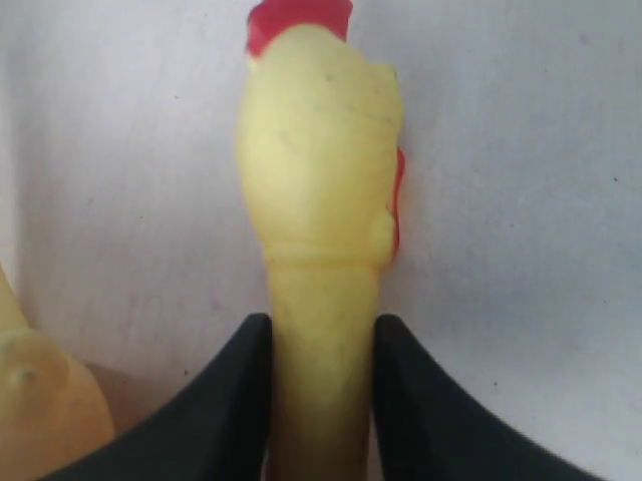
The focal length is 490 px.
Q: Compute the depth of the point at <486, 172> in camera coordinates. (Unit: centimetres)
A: 14.1
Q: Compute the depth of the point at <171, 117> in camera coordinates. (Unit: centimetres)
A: 18.5
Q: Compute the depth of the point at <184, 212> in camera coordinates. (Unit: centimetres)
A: 17.3
